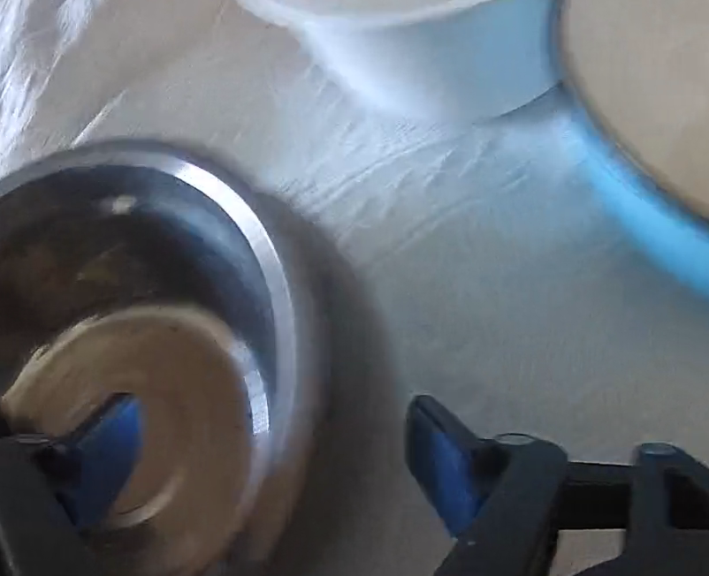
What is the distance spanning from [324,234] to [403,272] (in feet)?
0.12

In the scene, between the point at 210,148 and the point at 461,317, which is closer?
the point at 461,317

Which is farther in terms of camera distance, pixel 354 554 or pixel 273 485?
pixel 354 554

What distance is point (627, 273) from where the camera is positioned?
21.7cm

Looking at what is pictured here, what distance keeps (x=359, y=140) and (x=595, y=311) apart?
0.394 feet

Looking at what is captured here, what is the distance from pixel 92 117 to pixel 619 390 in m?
0.24

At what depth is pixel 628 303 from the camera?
0.697 feet

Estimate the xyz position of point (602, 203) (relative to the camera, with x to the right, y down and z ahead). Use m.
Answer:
(0.093, -0.030, 0.231)

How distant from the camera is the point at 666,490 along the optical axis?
79 millimetres

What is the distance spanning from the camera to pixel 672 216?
0.16m

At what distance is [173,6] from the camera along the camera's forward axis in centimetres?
28.8

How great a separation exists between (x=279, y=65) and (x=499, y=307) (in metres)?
0.16

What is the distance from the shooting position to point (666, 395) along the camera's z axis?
19.5 centimetres

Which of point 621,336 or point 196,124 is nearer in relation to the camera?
point 621,336

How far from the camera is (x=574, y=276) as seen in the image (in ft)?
0.73

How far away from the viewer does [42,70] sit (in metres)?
0.28

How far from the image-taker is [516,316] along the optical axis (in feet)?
0.71

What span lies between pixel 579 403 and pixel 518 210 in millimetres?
77

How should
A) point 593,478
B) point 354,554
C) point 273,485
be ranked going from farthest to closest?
point 354,554 → point 273,485 → point 593,478

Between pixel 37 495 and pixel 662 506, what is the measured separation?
0.08m

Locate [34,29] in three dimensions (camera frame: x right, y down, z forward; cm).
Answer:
(-16.4, -13.5, 29.3)

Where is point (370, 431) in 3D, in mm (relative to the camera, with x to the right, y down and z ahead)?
(6, 46, 208)

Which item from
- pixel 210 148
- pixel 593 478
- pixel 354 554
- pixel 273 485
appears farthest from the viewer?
pixel 210 148
